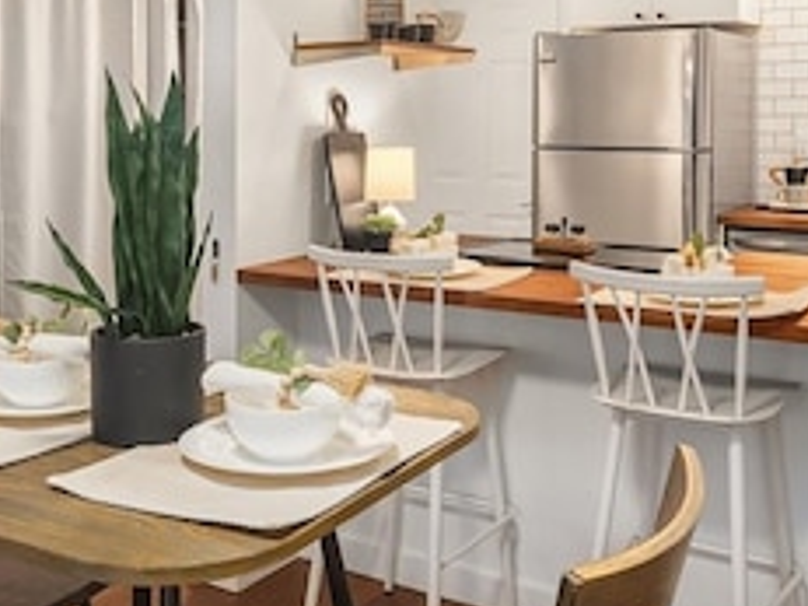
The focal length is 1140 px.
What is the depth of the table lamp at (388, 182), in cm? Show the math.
Opposite edges: (398, 145), (398, 211)
Actual span ≈ 21.2 cm
Apparent span = 211 - 145 = 66 px
Distance from the camera = focal length * actual span / apparent span = 1140 * 21.2 / 66 = 366.2 cm
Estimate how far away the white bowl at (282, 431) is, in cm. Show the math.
Opposite edges: (224, 417), (341, 413)
Actual span ≈ 14.6 cm
Apparent span = sqrt((341 - 224)^2 + (417 - 413)^2) = 117 px
Distance from the camera = focal length * actual span / apparent span = 1140 * 14.6 / 117 = 142.3 cm
